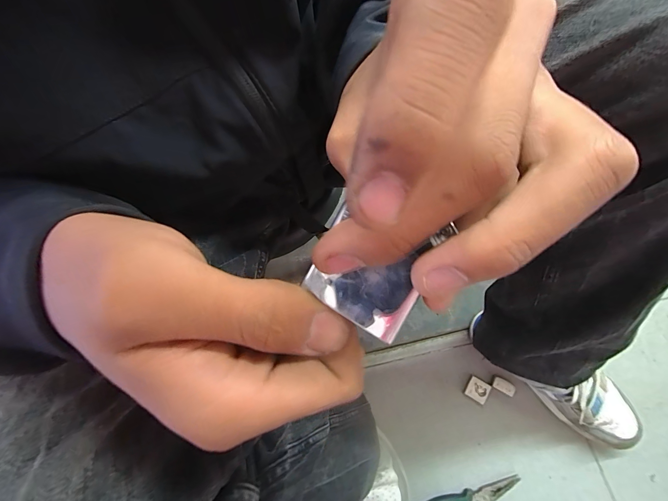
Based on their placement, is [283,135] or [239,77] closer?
[239,77]

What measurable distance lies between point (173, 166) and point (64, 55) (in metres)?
0.07

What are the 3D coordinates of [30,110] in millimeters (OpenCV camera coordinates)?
(-146, -67, 144)

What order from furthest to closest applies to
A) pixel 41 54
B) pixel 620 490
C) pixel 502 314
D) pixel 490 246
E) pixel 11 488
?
pixel 620 490, pixel 502 314, pixel 41 54, pixel 11 488, pixel 490 246

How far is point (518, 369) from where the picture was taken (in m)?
0.43

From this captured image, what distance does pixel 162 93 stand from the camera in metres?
0.17

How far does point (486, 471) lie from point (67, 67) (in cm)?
71.3

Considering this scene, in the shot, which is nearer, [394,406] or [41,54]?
[41,54]

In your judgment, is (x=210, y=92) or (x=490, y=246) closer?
(x=490, y=246)

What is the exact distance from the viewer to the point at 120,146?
16.3 cm

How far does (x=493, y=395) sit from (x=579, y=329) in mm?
276

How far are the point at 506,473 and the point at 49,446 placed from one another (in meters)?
0.65

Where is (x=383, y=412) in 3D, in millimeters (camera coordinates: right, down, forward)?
(91, 297, 550)

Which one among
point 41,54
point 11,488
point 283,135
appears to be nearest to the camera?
point 11,488

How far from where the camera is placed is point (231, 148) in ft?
0.64

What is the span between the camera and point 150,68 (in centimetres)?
16.3

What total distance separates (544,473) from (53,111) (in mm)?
764

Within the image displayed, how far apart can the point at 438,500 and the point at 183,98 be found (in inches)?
26.01

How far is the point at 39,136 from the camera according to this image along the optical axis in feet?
0.48

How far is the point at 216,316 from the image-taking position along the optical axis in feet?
0.27

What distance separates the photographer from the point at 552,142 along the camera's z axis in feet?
0.25

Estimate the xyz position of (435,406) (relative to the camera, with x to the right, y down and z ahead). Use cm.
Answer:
(18.8, 28.6, 55.2)

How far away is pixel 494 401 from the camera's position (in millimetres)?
544
